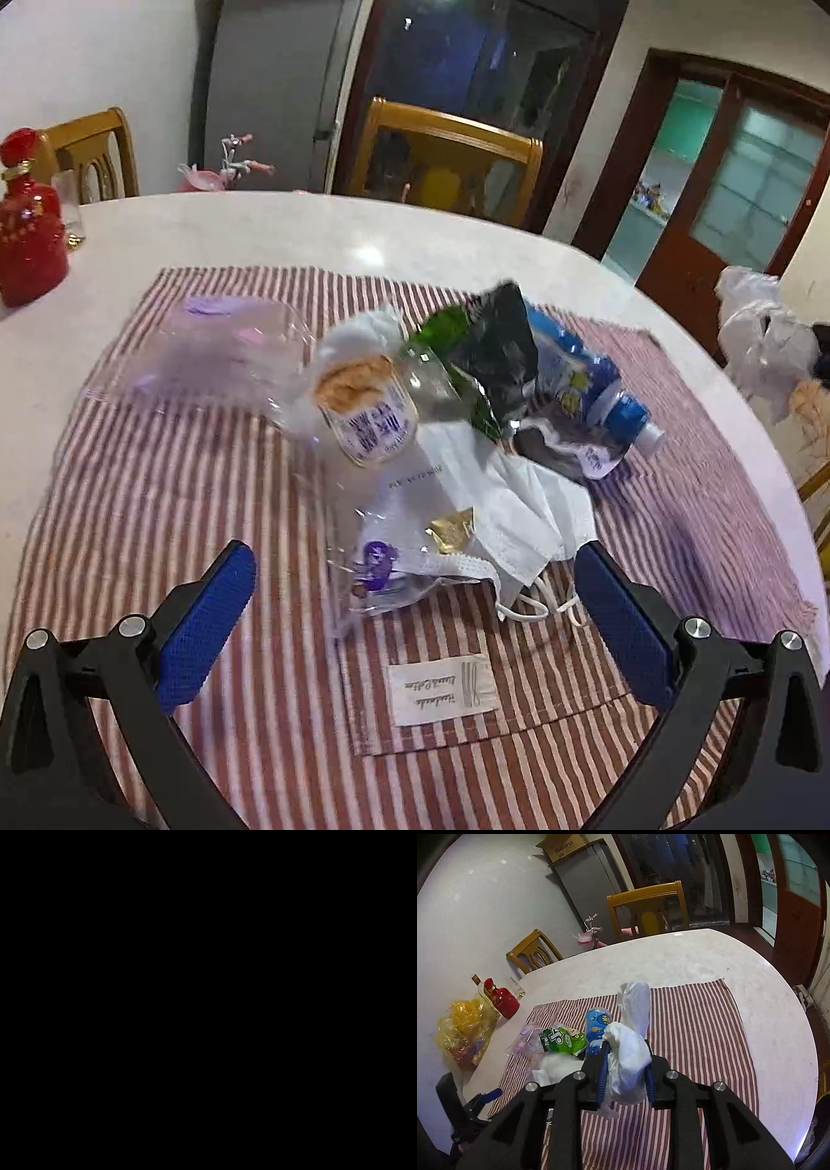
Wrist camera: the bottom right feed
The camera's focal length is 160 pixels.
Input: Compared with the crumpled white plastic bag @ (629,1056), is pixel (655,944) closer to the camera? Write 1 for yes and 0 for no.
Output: 0
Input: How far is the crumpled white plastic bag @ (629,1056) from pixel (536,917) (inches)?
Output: approx 59.6 in
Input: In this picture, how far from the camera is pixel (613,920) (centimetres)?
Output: That's 77.0 cm.
